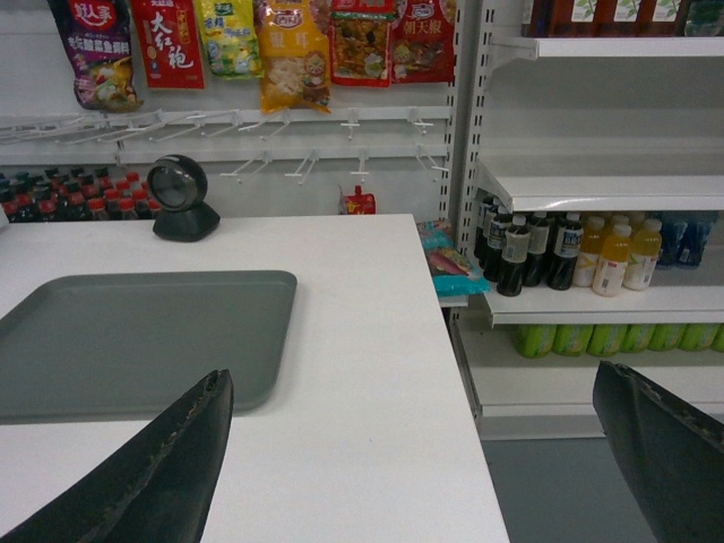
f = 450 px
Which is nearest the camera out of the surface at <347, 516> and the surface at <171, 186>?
the surface at <347, 516>
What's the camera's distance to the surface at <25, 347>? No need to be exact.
~513mm
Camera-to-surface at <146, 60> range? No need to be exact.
~1064mm
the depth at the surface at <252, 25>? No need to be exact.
~1026mm
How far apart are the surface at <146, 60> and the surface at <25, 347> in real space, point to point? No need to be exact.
~822mm
